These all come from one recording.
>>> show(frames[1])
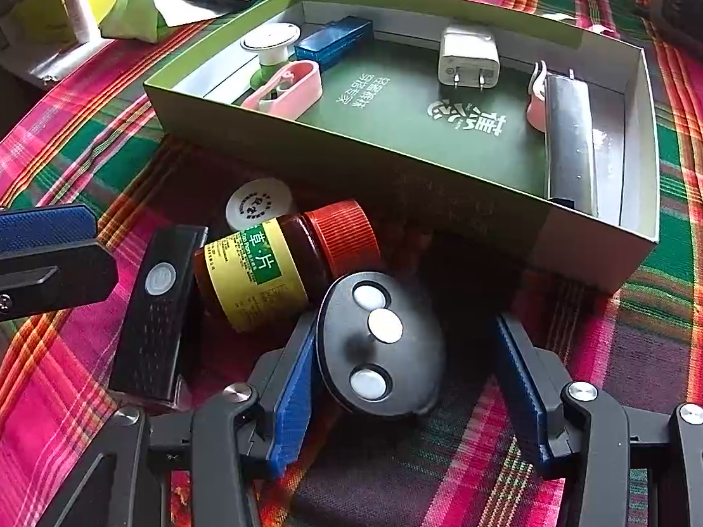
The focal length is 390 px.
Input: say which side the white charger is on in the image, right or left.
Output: right
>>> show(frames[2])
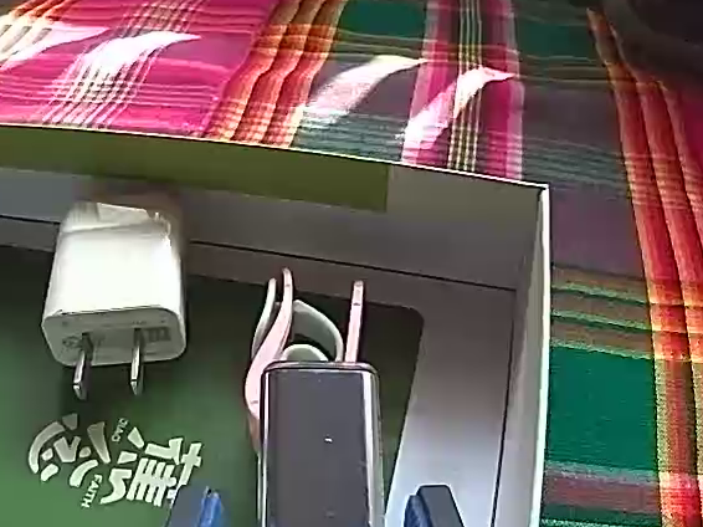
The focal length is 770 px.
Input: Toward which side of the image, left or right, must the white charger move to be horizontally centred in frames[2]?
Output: right
